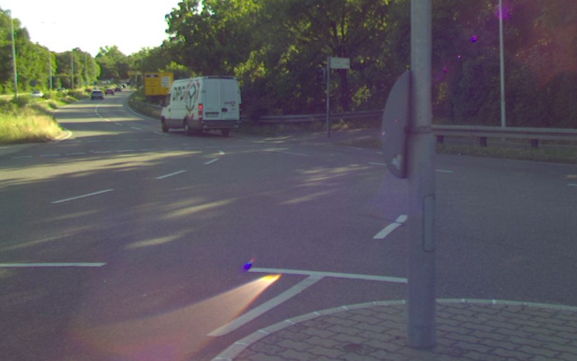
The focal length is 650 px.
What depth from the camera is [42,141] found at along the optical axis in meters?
25.7

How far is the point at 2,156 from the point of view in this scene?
20.4 m

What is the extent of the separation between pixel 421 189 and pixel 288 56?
25995mm

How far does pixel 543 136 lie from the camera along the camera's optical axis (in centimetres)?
1634

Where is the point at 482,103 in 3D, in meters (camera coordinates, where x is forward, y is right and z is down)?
(23.48, 7.29, -2.76)

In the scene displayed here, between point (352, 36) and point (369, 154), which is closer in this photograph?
point (369, 154)

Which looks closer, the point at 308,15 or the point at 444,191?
the point at 444,191

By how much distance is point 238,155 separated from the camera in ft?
60.0

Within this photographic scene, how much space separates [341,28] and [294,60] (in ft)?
9.60

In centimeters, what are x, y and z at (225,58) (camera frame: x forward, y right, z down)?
(5193, -484, -931)

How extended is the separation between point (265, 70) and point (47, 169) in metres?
21.4

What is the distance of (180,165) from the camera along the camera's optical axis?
1605 cm

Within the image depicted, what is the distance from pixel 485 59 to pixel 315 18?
10.7m

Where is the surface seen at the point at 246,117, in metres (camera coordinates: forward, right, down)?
(28.02, -1.71, -2.62)

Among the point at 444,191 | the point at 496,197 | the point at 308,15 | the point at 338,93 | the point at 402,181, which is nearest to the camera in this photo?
the point at 496,197

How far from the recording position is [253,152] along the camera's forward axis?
19351 millimetres

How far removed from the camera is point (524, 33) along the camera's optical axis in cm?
2631

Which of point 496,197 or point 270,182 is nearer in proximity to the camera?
point 496,197

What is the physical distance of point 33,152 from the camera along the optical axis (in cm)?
2116

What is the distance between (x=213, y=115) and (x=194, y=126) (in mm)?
2293

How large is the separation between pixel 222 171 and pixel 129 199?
3718 millimetres

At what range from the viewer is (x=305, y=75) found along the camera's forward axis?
32137 mm

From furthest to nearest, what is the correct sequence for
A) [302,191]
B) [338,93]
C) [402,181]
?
[338,93], [402,181], [302,191]
